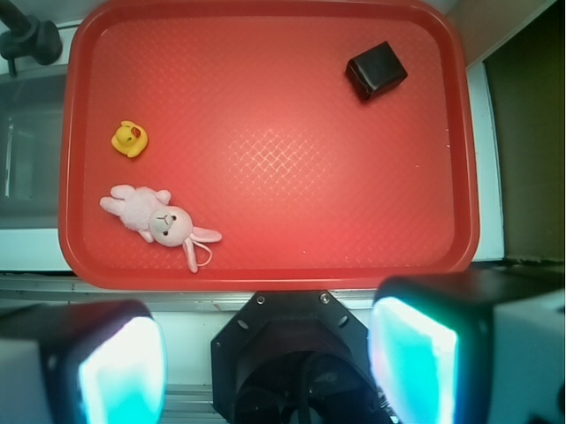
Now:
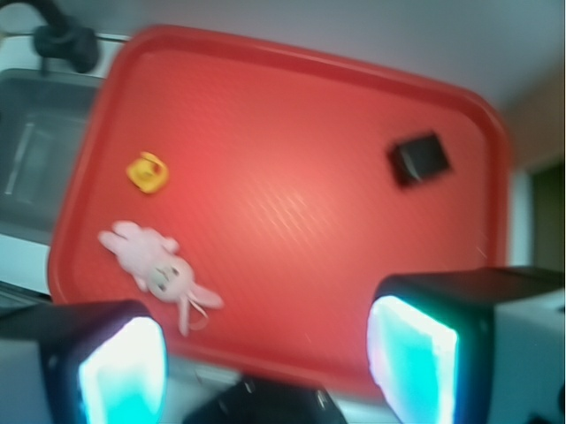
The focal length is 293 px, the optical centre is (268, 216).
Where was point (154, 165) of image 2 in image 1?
[134, 131]
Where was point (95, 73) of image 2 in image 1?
[59, 61]
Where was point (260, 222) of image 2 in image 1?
[241, 161]
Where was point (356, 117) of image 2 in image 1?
[310, 45]
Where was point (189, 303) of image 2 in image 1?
[193, 243]
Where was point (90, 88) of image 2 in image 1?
[59, 77]
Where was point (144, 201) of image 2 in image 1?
[132, 165]
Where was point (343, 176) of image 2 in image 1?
[308, 103]
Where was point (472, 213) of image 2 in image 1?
[435, 112]
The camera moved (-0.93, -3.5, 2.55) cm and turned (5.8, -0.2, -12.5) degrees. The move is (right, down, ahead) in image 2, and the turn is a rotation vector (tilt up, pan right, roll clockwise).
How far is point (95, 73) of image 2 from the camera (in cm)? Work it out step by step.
Same point in image 1: (59, 61)
Lens distortion: too large to triangulate
Depth by eye ≈ 28.9 cm
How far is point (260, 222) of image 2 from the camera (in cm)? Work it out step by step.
Same point in image 1: (241, 161)
Lens distortion: small
Without the rotation = (241, 161) rotated by (-5.8, 0.2, 12.5) degrees = (252, 187)
Parallax in y = 187 - 222 = -35 px
Pixels from centre = 187 - 216 = -29 px
Depth = (focal length * move down - pixels from centre * move ahead) / parallax = (293 * (-3.5) - (-29) * 2.55) / (-35) = (-1025.5 - (-73.95)) / (-35) = -951.55 / (-35) = 27.2 cm
